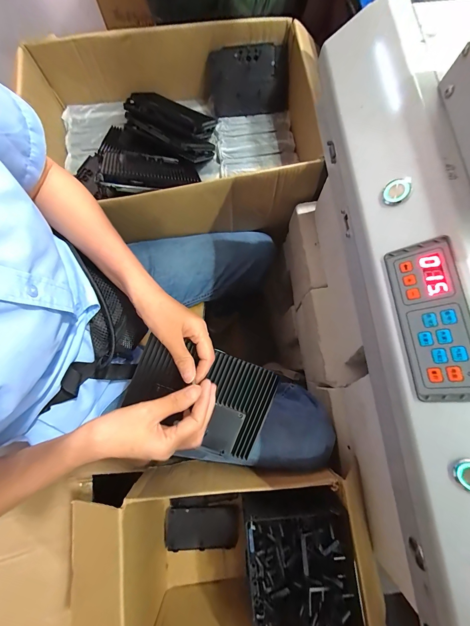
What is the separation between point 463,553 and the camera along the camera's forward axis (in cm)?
17.4

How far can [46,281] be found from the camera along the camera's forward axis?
0.252 metres

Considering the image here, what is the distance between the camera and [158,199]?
0.510 metres

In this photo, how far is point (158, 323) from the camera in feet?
1.061

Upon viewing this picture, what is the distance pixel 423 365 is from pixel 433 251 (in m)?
0.085

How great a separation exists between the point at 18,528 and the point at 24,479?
512 mm

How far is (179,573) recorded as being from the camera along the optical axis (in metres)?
0.526

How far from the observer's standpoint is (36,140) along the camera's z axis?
1.033ft

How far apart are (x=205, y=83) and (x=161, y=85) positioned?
4.71 inches

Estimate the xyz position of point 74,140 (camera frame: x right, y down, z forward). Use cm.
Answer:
(-42.2, -45.5, 70.6)

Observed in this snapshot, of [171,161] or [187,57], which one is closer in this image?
[171,161]

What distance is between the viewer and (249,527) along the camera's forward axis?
1.303ft

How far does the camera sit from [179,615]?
455 millimetres

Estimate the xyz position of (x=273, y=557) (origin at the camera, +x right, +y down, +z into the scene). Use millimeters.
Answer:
(56, 354, 388)

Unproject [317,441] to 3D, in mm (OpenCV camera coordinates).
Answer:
(127, 197, 412)

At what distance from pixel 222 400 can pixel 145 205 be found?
1.294 feet

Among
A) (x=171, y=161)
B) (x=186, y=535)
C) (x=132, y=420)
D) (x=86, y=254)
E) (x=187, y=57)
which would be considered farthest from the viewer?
(x=187, y=57)

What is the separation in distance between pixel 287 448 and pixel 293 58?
82.9 centimetres

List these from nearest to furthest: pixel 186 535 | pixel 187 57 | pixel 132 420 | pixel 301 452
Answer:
1. pixel 132 420
2. pixel 301 452
3. pixel 186 535
4. pixel 187 57

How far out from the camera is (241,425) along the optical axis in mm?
377

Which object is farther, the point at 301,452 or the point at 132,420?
the point at 301,452

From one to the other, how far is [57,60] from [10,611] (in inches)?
46.89

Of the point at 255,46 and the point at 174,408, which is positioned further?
the point at 255,46
